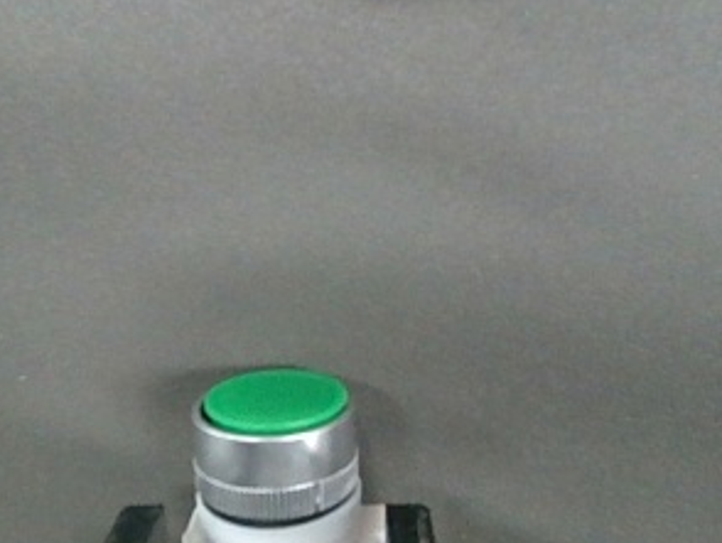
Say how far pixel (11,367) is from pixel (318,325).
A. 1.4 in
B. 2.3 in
B.
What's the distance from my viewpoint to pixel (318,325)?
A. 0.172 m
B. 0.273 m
A.
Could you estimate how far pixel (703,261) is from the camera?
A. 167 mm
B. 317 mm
A.
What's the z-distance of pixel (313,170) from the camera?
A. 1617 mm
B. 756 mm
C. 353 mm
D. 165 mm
D.
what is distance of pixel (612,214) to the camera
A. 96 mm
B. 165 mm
B.
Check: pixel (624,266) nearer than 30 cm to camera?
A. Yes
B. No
A.
